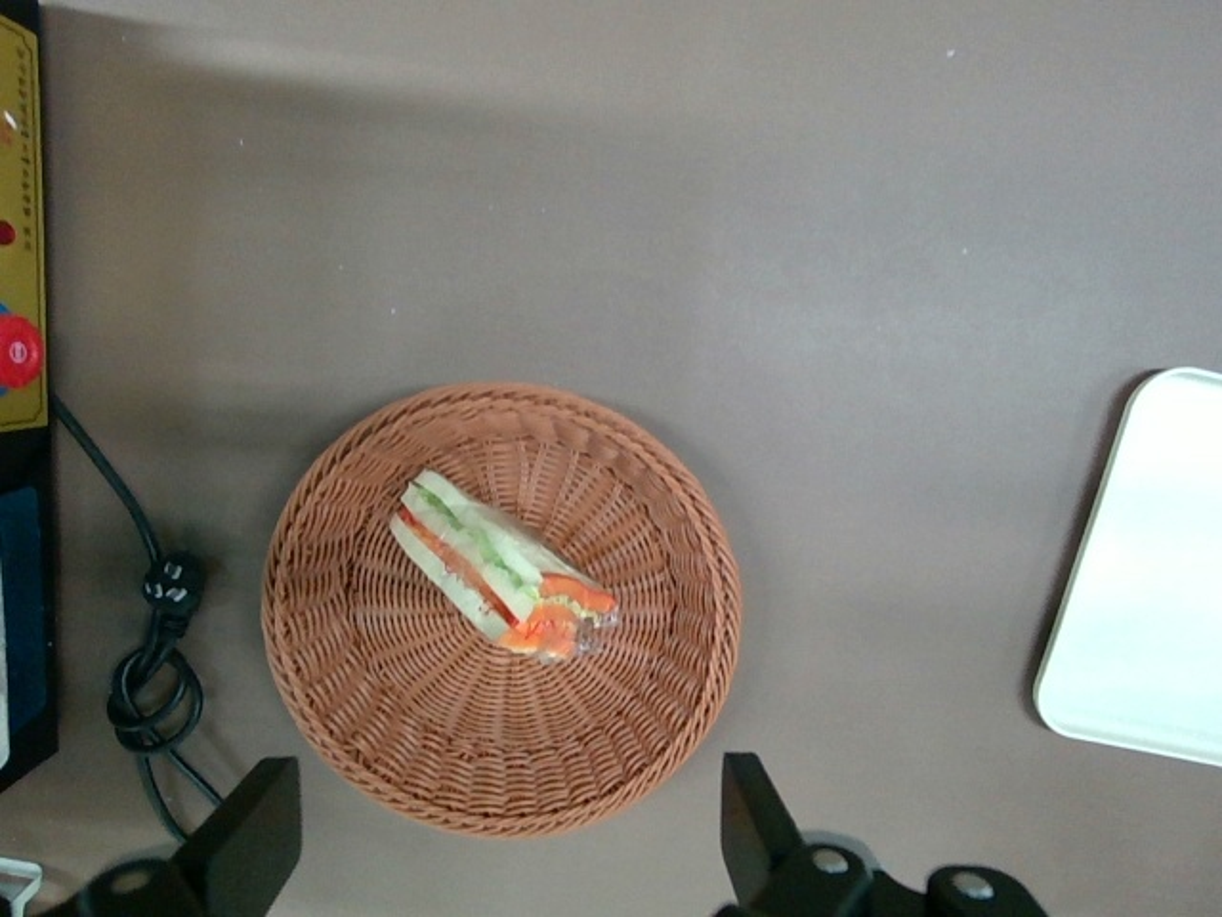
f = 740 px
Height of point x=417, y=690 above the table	1.7 centimeters.
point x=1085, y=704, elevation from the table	0.0 centimeters.
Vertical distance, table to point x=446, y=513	5.9 centimeters.
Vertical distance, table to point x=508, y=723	1.7 centimeters.
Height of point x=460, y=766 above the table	2.8 centimeters.
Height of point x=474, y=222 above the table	0.0 centimeters.
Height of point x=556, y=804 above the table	4.7 centimeters.
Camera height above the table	49.3 centimeters.
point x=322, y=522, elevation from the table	4.2 centimeters.
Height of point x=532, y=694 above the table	1.9 centimeters.
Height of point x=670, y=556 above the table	1.6 centimeters.
